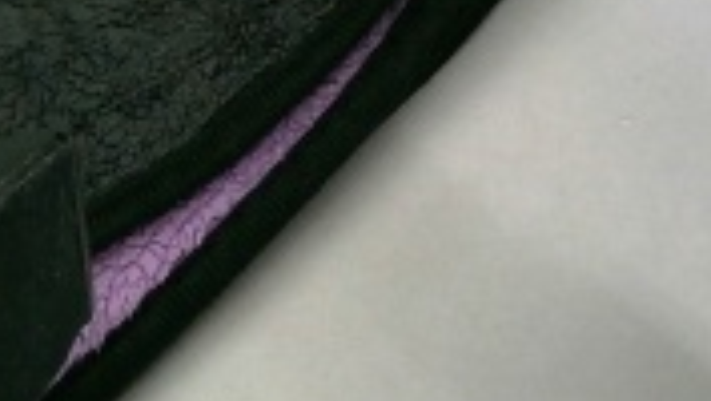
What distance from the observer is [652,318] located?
13.9cm

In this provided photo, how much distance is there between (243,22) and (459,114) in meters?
0.04

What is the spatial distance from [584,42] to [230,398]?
0.09 metres

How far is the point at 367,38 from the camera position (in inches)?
6.35

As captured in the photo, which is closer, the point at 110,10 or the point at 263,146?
the point at 263,146

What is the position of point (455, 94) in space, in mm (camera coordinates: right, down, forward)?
(20, -21, 170)

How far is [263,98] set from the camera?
0.509ft

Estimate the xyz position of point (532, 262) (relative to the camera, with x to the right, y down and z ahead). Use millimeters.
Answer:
(30, 10, 149)

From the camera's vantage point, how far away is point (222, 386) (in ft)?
0.49

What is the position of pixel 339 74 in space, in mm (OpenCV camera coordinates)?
(-3, -23, 160)

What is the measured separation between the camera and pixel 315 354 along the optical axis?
15.0 centimetres

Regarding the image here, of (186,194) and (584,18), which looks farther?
(584,18)

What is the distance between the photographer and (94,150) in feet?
0.52

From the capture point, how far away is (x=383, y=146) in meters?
0.17

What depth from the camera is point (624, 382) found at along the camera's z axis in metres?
0.14

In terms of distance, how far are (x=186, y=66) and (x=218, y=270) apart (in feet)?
0.13

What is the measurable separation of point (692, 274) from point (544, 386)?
3.1 centimetres

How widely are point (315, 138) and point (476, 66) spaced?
39mm

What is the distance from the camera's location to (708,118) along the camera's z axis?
15.4cm

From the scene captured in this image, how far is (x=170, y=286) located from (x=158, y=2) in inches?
2.41

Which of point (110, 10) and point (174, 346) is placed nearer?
point (174, 346)
